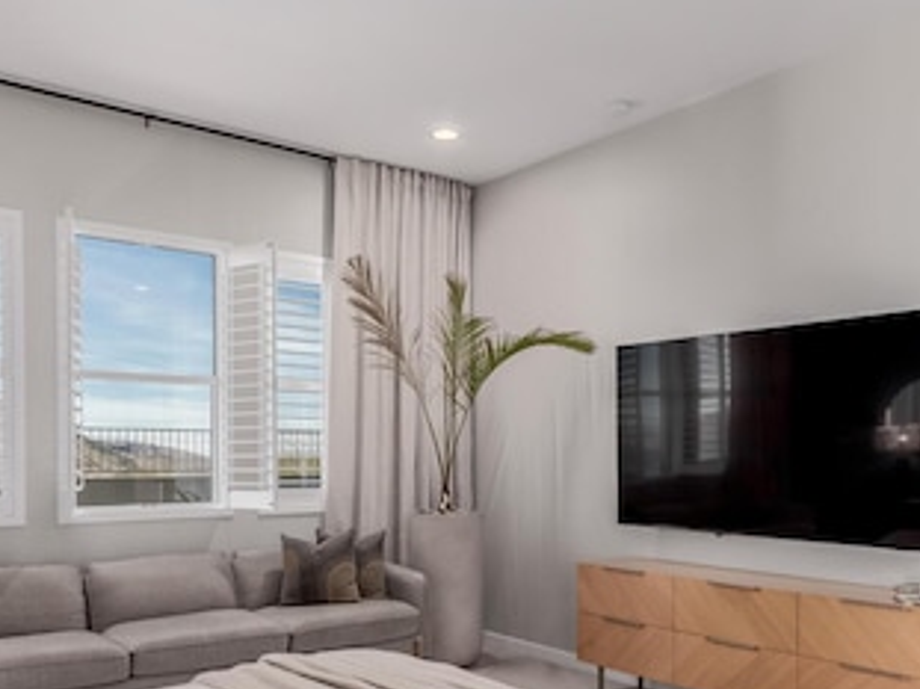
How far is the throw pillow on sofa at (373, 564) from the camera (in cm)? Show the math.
Edge pixels: (370, 533), (372, 599)
Actual size ≈ 33.6 cm
Apparent size = √((372 - 370)² + (599 - 533)²) = 66 px
Focal length ≈ 930 px
Depth = focal length · actual size / apparent size = 930 · 33.6 / 66 = 473.5 cm
